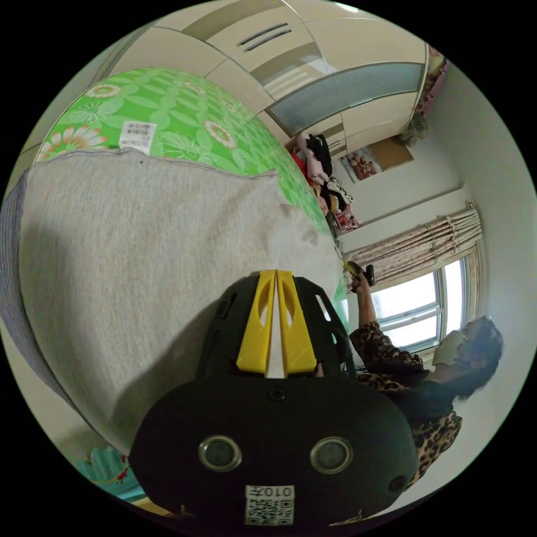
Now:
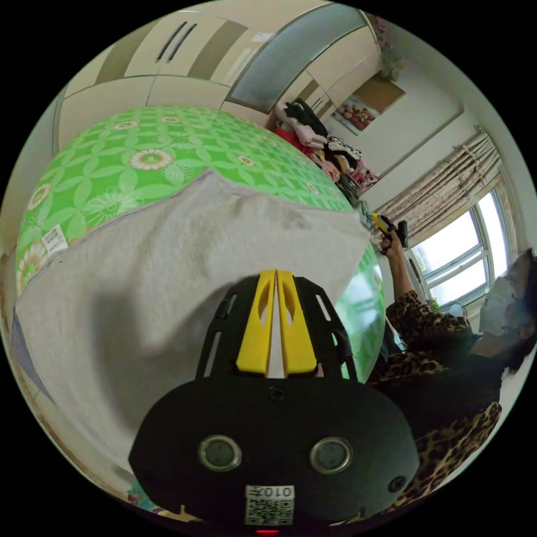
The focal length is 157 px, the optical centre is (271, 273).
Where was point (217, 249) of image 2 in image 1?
[274, 234]
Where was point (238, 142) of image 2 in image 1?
[273, 155]
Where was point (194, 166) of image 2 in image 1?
[251, 162]
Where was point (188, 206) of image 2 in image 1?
[260, 193]
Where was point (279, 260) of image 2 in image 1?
[298, 262]
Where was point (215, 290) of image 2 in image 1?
[270, 264]
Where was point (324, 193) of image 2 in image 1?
[319, 224]
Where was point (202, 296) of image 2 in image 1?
[263, 264]
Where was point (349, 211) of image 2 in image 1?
[333, 245]
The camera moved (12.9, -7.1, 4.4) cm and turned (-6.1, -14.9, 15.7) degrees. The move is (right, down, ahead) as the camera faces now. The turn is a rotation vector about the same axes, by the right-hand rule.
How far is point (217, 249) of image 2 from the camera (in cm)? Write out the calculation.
Same point in image 1: (274, 234)
Lens distortion: small
Corrected for the turn = (274, 234) rotated by (6.1, 14.9, -15.7) degrees = (302, 209)
Disparity in x = 302 - 217 = 85 px
Pixels from centre = 302 - 271 = 31 px
Depth = (focal length × move right - pixels from centre × move ahead) / disparity = (157 × 12.9 - 31 × 4.4) / 85 = (2025.3 - 136.4) / 85 = 1888.9 / 85 = 22.2 cm
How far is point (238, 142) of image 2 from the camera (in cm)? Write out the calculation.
Same point in image 1: (273, 155)
Lens distortion: too large to triangulate
Estimated depth ≈ 46.5 cm
